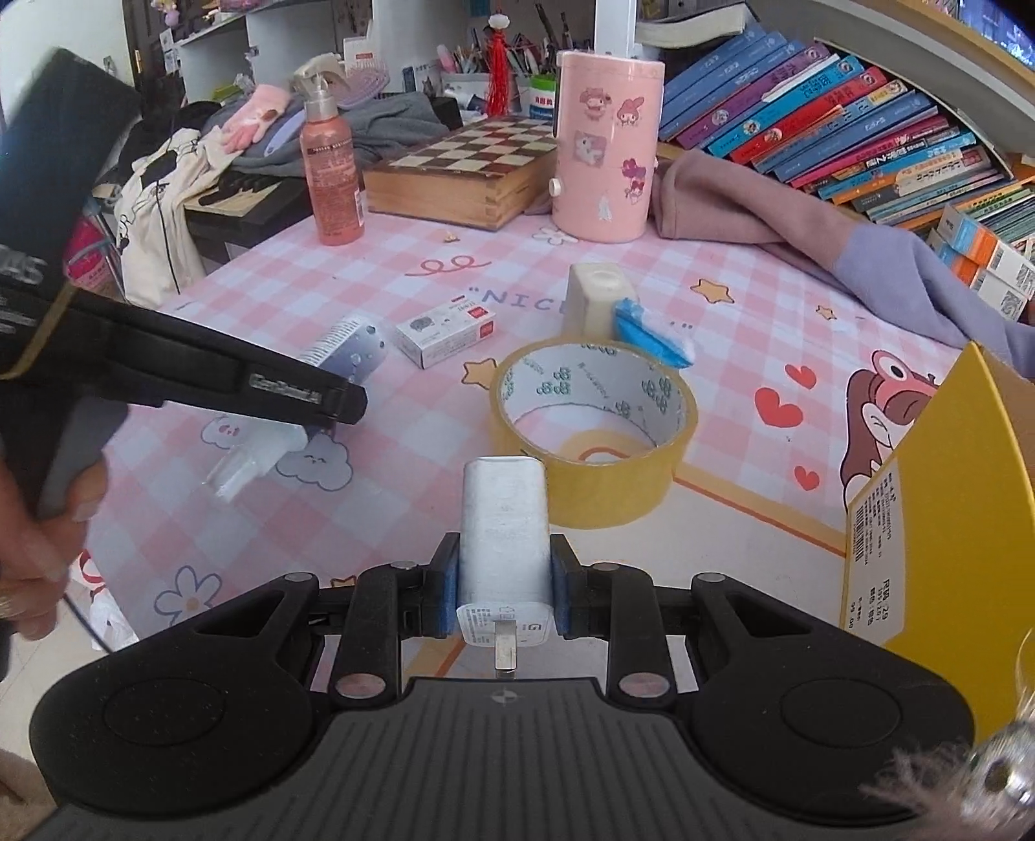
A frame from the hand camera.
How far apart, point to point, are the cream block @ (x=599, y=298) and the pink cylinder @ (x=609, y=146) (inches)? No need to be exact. 7 inches.
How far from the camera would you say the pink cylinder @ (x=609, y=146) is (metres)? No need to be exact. 0.32 metres.
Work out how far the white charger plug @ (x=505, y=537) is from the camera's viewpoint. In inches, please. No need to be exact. 5 inches.
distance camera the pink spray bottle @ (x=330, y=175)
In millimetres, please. 334 millimetres.
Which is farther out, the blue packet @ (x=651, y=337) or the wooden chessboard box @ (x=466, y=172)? The wooden chessboard box.
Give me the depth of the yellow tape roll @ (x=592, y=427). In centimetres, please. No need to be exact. 24 centimetres.
